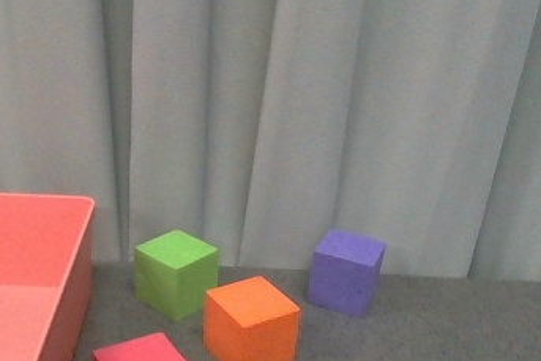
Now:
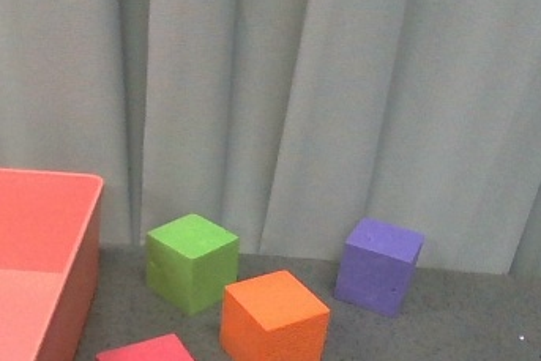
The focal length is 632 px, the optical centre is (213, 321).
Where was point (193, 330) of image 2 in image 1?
[179, 333]
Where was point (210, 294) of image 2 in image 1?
[194, 301]
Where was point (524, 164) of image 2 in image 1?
[473, 176]
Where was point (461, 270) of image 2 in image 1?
[423, 274]
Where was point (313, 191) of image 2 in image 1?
[284, 206]
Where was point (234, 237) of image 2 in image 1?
[214, 249]
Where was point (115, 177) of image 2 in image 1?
[105, 197]
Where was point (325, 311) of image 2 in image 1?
[296, 309]
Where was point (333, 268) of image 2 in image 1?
[305, 276]
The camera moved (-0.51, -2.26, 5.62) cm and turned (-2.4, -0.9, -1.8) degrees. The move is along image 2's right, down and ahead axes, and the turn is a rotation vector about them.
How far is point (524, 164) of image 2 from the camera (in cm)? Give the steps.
Same point in image 1: (473, 176)
Lens distortion: small
With the camera's turn undone = (473, 176) rotated by (2.4, 0.9, 1.8) degrees = (492, 155)
Shift in x = 492 − 524 = -32 px
Pixels from centre = 492 − 213 = 279 px
Depth = (focal length × move right − pixels from centre × move ahead) / shift = (632 × (-0.51) − 279 × 5.62) / (-32) = (-322.32 − 1567.98) / (-32) = -1890.3 / (-32) = 59.1 cm
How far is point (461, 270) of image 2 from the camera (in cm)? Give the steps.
Same point in image 1: (423, 274)
Lens distortion: small
With the camera's turn undone = (423, 274) rotated by (2.4, 0.9, 1.8) degrees = (437, 254)
Shift in x = 437 − 461 = -24 px
Pixels from centre = 437 − 213 = 224 px
Depth = (focal length × move right − pixels from centre × move ahead) / shift = (632 × (-0.51) − 224 × 5.62) / (-24) = (-322.32 − 1258.88) / (-24) = -1581.2 / (-24) = 65.9 cm
